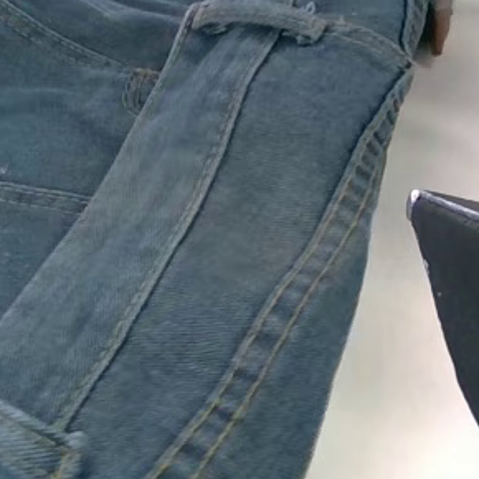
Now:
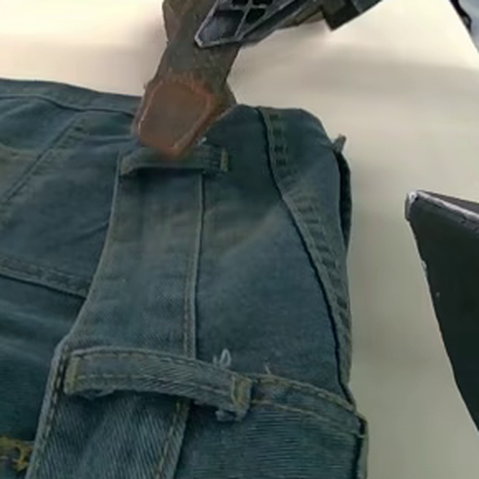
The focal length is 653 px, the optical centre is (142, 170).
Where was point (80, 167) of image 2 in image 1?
out of view
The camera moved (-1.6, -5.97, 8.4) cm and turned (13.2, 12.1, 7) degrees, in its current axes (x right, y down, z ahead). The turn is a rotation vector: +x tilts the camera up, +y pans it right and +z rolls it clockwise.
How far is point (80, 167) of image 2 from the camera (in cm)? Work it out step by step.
Same point in image 1: out of view, so can't triangulate
Estimated depth ~ 34.0 cm
